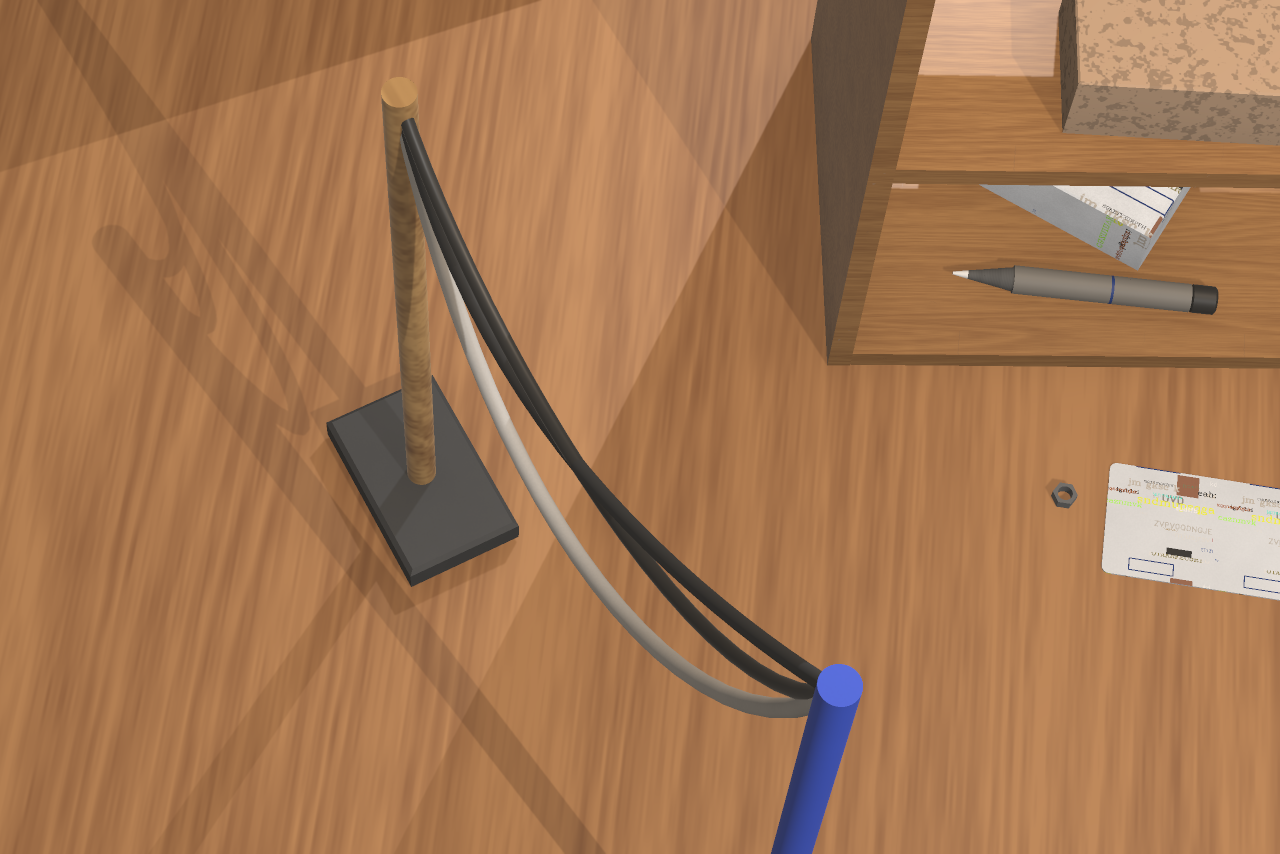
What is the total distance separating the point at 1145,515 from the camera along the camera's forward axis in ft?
4.02

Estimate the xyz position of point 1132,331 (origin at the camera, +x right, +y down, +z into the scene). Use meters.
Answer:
(0.222, -0.043, 1.256)

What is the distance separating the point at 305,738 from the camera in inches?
45.73

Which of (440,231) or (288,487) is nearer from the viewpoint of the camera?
(440,231)

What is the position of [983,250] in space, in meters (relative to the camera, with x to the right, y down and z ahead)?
(0.157, -0.081, 1.272)

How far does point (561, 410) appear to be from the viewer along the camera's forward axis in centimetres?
123.7

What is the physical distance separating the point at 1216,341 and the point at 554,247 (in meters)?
0.30

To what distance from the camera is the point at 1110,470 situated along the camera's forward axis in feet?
4.05

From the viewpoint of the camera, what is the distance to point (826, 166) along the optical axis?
126.2cm

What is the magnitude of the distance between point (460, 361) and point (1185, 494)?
0.33 meters

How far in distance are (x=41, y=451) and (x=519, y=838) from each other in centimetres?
27.4

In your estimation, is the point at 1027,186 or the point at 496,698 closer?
the point at 496,698

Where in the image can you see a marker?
[1099, 288]

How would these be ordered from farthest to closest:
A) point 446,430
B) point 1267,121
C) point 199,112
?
point 199,112 → point 446,430 → point 1267,121

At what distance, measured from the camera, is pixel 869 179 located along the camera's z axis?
1.11 metres

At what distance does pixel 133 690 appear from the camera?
116.8 cm

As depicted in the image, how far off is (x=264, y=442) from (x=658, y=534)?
178 mm

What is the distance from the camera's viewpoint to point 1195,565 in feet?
3.99
